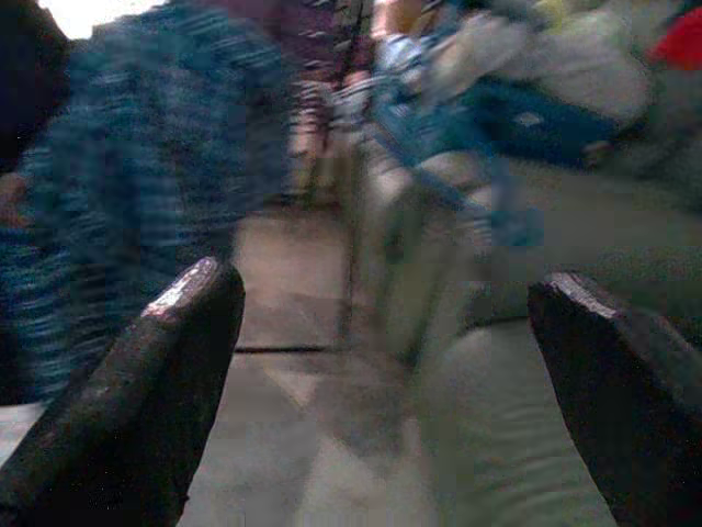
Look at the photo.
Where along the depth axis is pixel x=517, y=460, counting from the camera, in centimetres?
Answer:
49.1
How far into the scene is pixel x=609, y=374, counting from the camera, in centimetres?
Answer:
7.2
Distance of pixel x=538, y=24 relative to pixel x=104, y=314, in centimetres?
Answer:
91.4
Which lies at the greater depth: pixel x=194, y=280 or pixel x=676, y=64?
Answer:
pixel x=676, y=64
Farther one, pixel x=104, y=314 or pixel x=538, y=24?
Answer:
pixel x=538, y=24
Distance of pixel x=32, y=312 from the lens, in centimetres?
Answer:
32.8
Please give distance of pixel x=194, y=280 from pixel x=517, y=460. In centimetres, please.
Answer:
51.2
